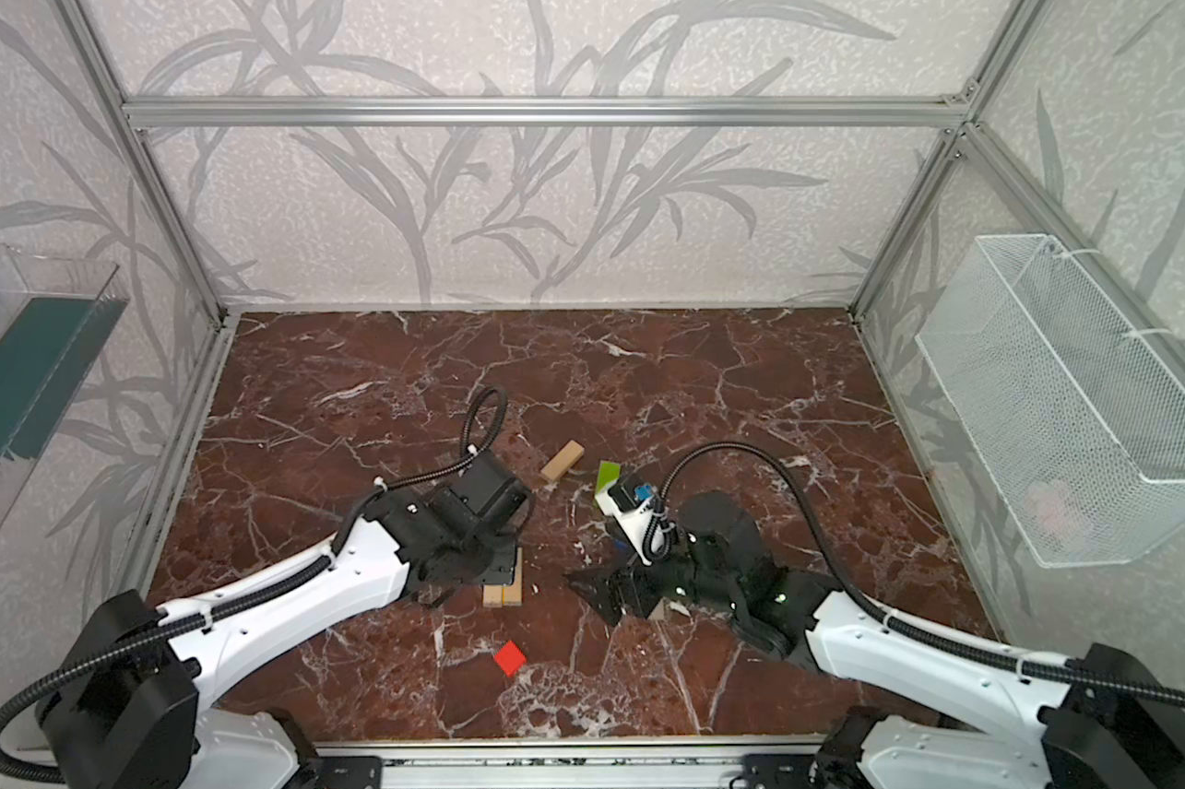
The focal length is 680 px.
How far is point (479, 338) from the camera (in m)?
1.203
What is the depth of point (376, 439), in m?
1.065
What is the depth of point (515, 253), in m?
1.199
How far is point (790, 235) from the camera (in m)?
1.175
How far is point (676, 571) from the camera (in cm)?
71.1
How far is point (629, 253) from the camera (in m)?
1.204
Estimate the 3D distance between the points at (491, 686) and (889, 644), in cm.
46.9
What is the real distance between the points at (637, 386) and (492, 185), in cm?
40.6
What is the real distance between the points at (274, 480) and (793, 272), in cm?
96.0
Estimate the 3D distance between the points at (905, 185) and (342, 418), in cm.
98.0
